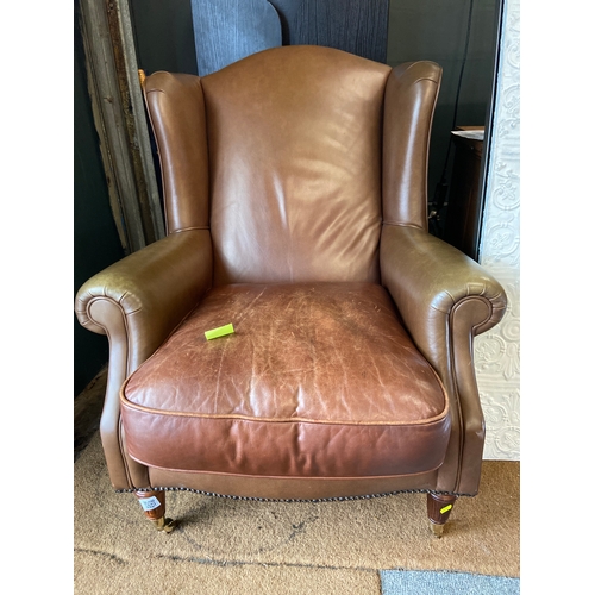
- the rolled chair arm at (x=444, y=330) depth value (cm): 92.8
- lens-to-leather seat cushion distance (cm): 86.6
- distance camera to the chair backrest (cm): 129.9
- lens-to-turned wooden leg at (x=439, y=511) distance (cm): 101.6
- the rolled chair arm at (x=444, y=330) / the leather seat cushion at (x=289, y=388) distance (cm): 28.5
